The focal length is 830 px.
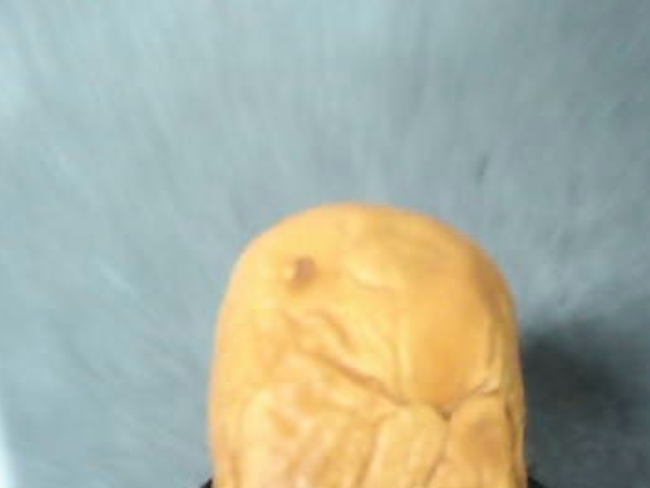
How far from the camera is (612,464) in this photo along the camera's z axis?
18.2cm

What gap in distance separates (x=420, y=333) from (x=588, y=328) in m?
0.100

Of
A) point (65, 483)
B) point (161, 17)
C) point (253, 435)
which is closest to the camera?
point (253, 435)

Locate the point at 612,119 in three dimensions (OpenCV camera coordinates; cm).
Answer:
(7.2, -3.1, 20.8)

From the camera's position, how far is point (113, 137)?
0.239 m

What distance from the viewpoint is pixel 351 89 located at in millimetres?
227

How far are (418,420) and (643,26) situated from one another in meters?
0.152

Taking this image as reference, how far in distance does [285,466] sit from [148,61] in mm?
171

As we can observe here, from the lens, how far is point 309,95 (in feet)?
0.754

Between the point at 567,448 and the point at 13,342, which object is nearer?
the point at 567,448

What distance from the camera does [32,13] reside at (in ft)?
0.852

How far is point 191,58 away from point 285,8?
0.030 metres

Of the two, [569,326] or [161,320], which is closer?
[569,326]

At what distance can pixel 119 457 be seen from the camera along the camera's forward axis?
20.9 cm

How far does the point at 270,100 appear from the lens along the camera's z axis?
232 mm

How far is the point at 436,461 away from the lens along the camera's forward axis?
0.331ft

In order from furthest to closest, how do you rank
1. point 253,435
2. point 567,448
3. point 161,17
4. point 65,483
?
1. point 161,17
2. point 65,483
3. point 567,448
4. point 253,435

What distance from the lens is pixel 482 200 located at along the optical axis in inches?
8.23

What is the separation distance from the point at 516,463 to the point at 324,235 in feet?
0.133

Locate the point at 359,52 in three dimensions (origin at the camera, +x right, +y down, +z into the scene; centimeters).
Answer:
(0.9, -5.2, 23.0)

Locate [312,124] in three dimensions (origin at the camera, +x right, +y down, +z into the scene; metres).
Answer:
(-0.003, -0.032, 0.227)

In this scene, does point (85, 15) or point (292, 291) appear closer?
point (292, 291)

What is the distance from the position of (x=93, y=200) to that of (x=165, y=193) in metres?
0.021
